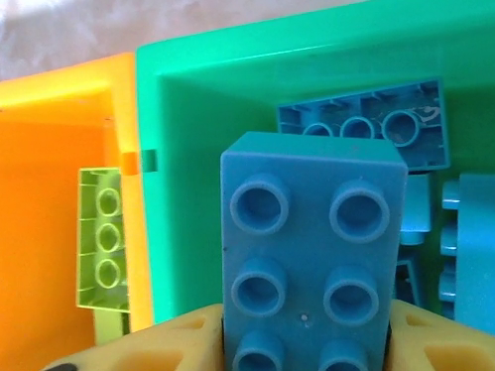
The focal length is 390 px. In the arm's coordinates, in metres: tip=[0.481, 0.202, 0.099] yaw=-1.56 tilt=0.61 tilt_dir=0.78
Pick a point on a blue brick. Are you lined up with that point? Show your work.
Blue brick: at (313, 204)
Going straight down, the gripper lands at: (304, 322)
Offset right in the image ≈ 0.012 m
Offset up in the image ≈ 0.031 m
Image right, in the arm's axes = (cos(yaw), sin(yaw)) = (cos(-1.56), sin(-1.56)) = (0.011, -1.000)
Image up, in the arm's axes = (-sin(yaw), cos(yaw)) = (1.000, 0.011)
Move = offset right × image right + offset up × image up = 0.012 × (0.011, -1.000) + 0.031 × (1.000, 0.011) = (0.031, -0.012) m
New position = tip + move = (0.481, 0.202) + (0.031, -0.012) = (0.512, 0.190) m
Distance to move = √(0.031² + (-0.012)²) = 0.033 m
Lined up (within 0.02 m)? 0.033 ≥ 0.02, so no
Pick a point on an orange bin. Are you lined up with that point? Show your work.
Orange bin: at (56, 140)
Going straight down, the gripper lands at: (304, 322)
Offset right in the image ≈ -0.168 m
Offset up in the image ≈ 0.051 m
Image right, in the arm's axes = (cos(yaw), sin(yaw)) = (cos(-1.56), sin(-1.56)) = (0.011, -1.000)
Image up, in the arm's axes = (-sin(yaw), cos(yaw)) = (1.000, 0.011)
Move = offset right × image right + offset up × image up = -0.168 × (0.011, -1.000) + 0.051 × (1.000, 0.011) = (0.049, 0.169) m
New position = tip + move = (0.481, 0.202) + (0.049, 0.169) = (0.530, 0.371) m
Distance to move = √(0.049² + 0.169²) = 0.176 m
Lined up (within 0.02 m)? 0.176 ≥ 0.02, so no
